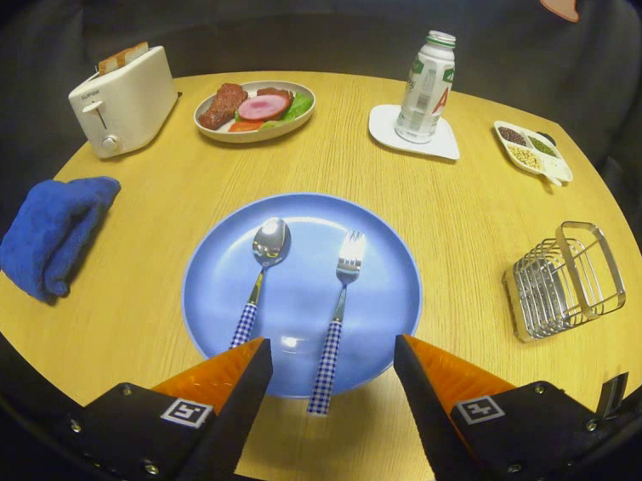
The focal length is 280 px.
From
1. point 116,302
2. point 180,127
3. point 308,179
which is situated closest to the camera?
point 116,302

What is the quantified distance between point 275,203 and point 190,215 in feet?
0.370

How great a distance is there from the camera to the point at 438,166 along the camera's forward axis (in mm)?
357

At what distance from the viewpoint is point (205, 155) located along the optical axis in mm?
366

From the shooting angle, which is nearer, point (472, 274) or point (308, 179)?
point (472, 274)

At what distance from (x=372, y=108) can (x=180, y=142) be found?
0.338 meters

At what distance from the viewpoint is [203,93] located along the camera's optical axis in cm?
48.8

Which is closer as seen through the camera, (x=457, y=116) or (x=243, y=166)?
(x=243, y=166)

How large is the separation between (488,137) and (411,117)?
0.648 feet

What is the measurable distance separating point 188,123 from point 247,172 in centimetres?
21.2

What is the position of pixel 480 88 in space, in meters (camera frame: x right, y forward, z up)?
(0.380, 0.494, 0.419)

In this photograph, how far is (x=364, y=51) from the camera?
0.471 m

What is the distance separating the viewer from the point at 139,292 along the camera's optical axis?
252 millimetres

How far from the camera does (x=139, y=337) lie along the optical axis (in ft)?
0.734

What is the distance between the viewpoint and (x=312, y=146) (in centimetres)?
37.4

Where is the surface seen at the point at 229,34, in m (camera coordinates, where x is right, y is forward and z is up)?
(-0.230, 0.453, 0.552)

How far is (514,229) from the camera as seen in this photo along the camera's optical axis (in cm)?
30.0

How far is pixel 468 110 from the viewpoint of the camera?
46.8 centimetres

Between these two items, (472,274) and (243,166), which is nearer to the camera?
(472,274)

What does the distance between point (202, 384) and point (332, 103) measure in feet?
1.655

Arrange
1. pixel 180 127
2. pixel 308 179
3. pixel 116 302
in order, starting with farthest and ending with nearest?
pixel 180 127 → pixel 308 179 → pixel 116 302

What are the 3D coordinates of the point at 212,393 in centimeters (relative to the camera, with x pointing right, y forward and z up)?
(-4.2, 8.4, -6.6)

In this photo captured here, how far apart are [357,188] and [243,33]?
54.3 centimetres
